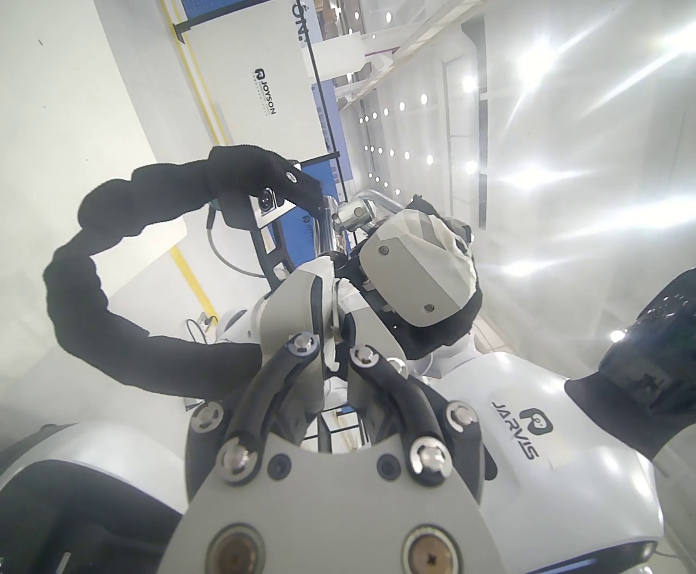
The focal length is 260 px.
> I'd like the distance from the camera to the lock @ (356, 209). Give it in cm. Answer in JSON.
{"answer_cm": 15}
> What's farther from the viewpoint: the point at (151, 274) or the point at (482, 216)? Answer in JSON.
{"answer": "point at (482, 216)"}
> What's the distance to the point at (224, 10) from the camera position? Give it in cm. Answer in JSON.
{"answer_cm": 202}
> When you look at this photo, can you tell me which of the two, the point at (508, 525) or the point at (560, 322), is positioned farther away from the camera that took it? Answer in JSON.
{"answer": "point at (560, 322)"}
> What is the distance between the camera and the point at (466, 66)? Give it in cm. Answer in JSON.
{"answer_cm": 466}
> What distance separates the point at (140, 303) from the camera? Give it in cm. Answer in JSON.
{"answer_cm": 116}
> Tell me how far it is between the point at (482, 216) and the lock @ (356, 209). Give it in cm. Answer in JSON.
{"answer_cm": 647}
